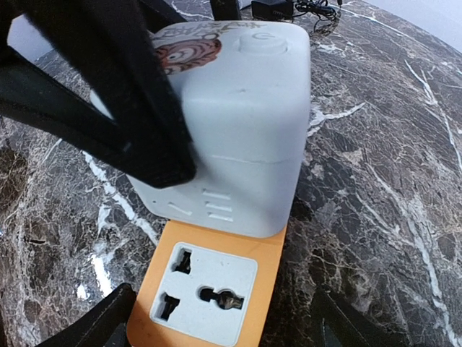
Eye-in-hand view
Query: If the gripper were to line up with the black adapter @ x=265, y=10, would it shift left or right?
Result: From what I can see, right.
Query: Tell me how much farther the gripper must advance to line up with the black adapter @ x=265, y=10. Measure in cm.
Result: 27.1 cm ahead.
